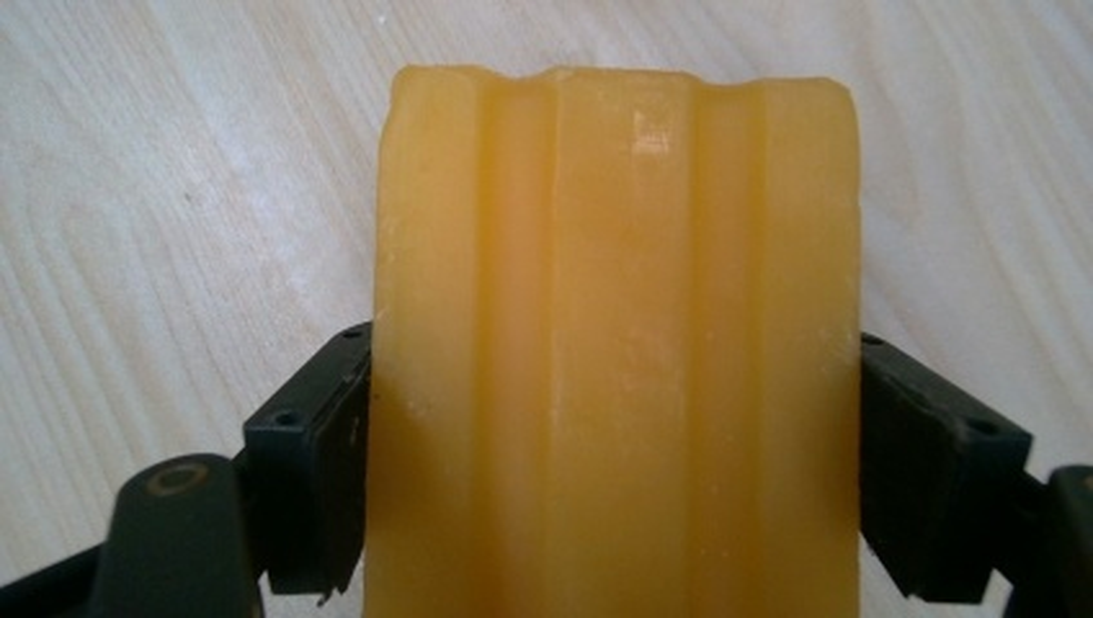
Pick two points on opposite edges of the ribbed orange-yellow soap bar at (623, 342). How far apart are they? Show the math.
True size: about 6.7 cm
Edges: (375, 342), (857, 342)
Size in the image = 857 - 375 = 482 px
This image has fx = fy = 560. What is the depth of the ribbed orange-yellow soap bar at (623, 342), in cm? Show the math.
Distance = focal length * true size / size in the image = 560 * 6.7 / 482 = 7.8 cm
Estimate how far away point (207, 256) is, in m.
0.124
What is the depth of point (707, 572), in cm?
7.7
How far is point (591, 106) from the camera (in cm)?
7.6
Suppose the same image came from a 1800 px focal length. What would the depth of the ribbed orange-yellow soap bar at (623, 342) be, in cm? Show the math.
Distance = focal length * true size / size in the image = 1800 * 6.7 / 482 = 25.0 cm
